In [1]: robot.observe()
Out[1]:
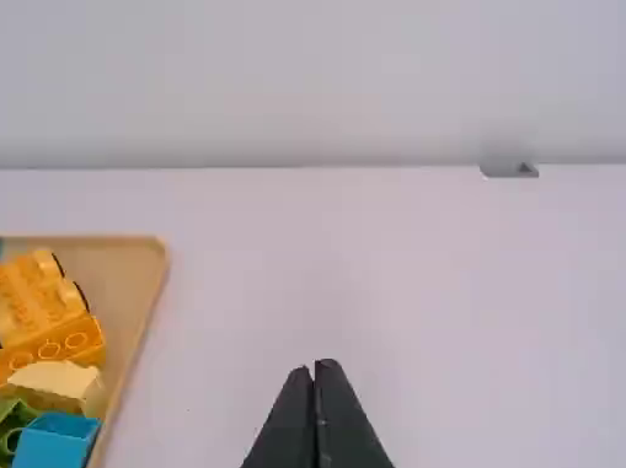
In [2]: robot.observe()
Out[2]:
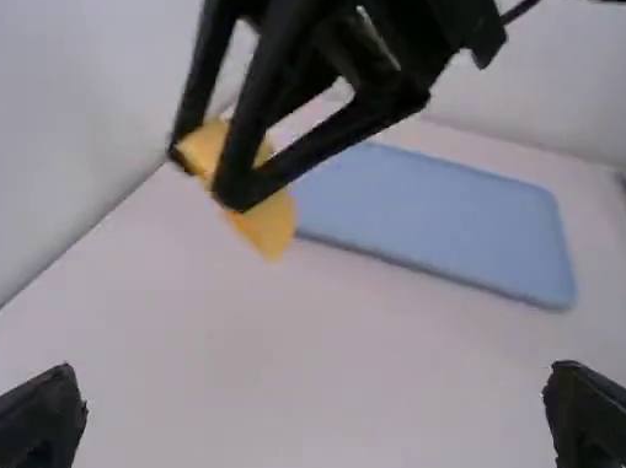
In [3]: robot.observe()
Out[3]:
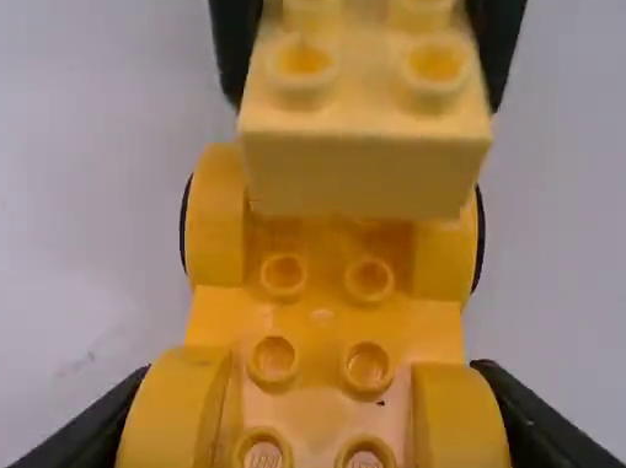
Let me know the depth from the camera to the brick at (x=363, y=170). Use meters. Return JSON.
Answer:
{"estimate_m": 0.066}
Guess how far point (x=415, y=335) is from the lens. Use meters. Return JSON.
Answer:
{"estimate_m": 0.088}
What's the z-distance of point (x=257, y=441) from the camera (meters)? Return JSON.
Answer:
{"estimate_m": 0.079}
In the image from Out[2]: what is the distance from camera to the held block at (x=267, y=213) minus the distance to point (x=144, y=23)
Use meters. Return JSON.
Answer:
{"estimate_m": -0.368}
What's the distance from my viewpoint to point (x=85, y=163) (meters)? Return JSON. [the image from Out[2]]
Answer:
{"estimate_m": 0.523}
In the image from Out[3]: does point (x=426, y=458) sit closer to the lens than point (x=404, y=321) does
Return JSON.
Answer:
{"estimate": true}
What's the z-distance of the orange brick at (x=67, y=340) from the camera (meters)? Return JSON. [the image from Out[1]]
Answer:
{"estimate_m": 0.313}
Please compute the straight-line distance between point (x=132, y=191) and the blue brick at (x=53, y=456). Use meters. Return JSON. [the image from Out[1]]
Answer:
{"estimate_m": 0.324}
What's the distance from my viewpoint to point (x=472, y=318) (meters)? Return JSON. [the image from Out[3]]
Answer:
{"estimate_m": 0.113}
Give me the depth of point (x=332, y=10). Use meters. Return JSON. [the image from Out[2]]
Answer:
{"estimate_m": 0.135}
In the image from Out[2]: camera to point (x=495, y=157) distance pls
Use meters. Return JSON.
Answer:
{"estimate_m": 0.833}
